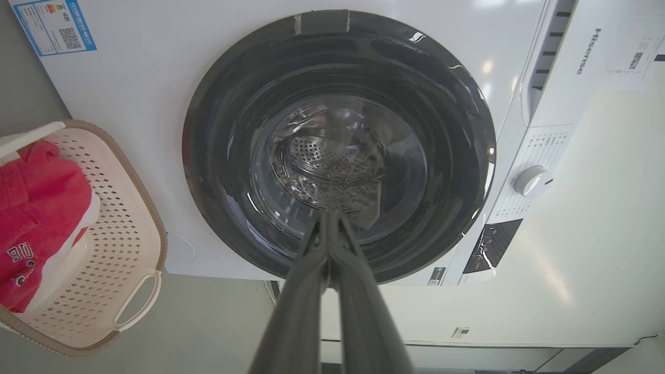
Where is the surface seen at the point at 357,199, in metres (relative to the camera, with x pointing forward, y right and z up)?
(0.486, 0.050, -0.039)

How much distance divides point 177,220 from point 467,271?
24.64 inches

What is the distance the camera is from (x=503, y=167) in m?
0.39

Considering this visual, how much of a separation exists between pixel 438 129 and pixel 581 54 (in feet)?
0.59

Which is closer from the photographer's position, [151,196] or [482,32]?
[482,32]

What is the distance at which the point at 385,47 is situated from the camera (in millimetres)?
293

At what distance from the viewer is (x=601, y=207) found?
2.042 ft

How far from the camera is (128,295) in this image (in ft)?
1.34

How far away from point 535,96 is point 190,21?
0.46 metres

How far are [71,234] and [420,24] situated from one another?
565 millimetres

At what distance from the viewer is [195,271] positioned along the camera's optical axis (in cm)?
63.8

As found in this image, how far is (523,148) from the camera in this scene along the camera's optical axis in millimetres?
364

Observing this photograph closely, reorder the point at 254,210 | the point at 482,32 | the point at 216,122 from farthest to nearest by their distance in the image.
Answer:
the point at 254,210
the point at 216,122
the point at 482,32

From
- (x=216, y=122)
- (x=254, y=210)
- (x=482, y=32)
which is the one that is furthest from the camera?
(x=254, y=210)

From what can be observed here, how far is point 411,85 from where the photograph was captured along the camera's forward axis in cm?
32.1

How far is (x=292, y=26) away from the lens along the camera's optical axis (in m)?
0.29

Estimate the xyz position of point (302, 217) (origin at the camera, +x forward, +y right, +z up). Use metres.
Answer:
(0.499, -0.057, -0.075)

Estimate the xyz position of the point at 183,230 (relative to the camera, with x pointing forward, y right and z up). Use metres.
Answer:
(0.549, -0.323, -0.112)

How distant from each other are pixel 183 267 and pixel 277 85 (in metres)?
0.55

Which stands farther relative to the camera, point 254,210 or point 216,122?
point 254,210

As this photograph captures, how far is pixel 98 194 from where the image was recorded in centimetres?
41.1

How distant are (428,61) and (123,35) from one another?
40.5 cm
